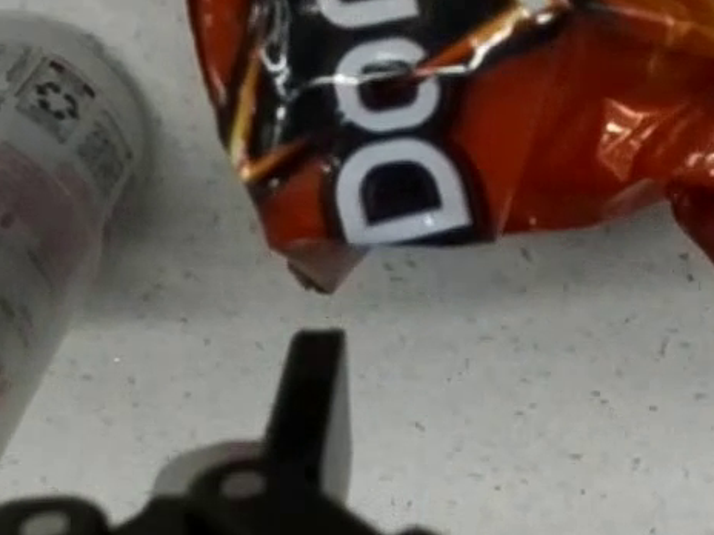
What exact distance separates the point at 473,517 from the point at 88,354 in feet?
0.386

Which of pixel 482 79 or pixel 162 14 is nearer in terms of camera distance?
pixel 482 79

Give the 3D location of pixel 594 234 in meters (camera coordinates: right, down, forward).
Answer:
(0.056, -0.008, 0.261)

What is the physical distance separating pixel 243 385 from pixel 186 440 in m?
0.030

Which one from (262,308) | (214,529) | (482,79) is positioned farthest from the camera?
(262,308)

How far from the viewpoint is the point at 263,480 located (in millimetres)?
119

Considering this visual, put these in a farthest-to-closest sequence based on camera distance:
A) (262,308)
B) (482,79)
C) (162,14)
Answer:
(262,308) > (162,14) > (482,79)

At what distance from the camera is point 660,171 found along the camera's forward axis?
0.183 meters

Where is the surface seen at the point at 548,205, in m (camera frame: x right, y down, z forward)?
(0.031, -0.010, 0.181)

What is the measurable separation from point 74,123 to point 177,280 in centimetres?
6.8

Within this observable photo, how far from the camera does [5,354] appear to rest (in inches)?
7.59

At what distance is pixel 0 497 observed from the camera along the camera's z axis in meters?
0.344

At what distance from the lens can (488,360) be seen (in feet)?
0.948

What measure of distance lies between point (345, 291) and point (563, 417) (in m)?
0.069

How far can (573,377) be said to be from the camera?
11.37 inches

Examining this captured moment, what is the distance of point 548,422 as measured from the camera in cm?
30.0

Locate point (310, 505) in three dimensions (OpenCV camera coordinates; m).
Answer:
(-0.005, 0.024, 0.114)

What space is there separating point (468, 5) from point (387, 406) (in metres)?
0.158

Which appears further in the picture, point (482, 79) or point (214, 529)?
point (482, 79)

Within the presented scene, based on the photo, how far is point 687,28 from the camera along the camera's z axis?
169mm

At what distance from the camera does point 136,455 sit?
32.8cm

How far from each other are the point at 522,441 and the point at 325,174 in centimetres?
15.2
